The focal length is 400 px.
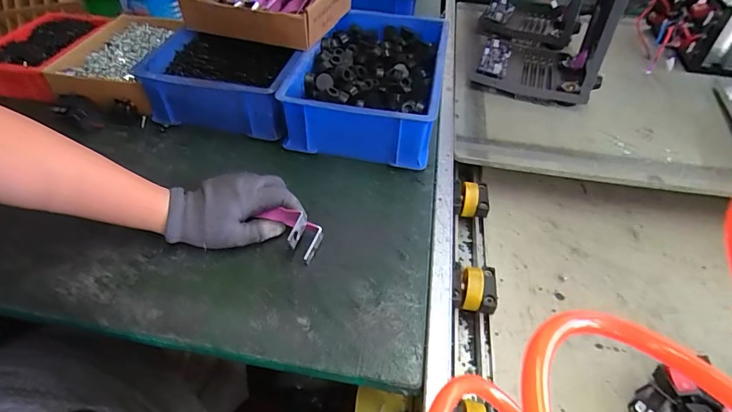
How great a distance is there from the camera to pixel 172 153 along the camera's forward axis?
1.768 ft

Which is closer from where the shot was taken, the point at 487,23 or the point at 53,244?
the point at 53,244

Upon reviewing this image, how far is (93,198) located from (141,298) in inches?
4.12

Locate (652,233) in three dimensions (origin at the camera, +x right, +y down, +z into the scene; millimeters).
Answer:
(408, 40, 586)

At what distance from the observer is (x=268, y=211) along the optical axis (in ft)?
1.409

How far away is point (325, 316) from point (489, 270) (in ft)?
0.652

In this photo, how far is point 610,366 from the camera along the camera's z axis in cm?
44.7

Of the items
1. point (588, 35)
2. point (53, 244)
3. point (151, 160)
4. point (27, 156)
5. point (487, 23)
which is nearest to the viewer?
point (27, 156)

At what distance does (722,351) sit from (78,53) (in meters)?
0.950

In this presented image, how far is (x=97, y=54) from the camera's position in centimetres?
63.1

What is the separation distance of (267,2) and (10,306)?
19.43 inches

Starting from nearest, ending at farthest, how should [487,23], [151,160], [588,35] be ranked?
[151,160] → [588,35] → [487,23]

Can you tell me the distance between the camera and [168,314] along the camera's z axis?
0.372 m

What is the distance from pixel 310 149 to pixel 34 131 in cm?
28.9

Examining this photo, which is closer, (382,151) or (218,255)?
(218,255)

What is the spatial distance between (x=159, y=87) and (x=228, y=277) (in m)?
0.284

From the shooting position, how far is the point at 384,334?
1.226ft

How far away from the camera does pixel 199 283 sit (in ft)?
1.309

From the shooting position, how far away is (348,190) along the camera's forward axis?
501 millimetres

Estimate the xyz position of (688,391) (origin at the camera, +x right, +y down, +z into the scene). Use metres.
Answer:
(0.314, 0.181, 0.400)

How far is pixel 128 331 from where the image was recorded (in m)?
0.360

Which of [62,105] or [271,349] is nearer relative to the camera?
[271,349]

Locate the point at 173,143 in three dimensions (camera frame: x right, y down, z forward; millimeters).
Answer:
(-268, -87, 554)
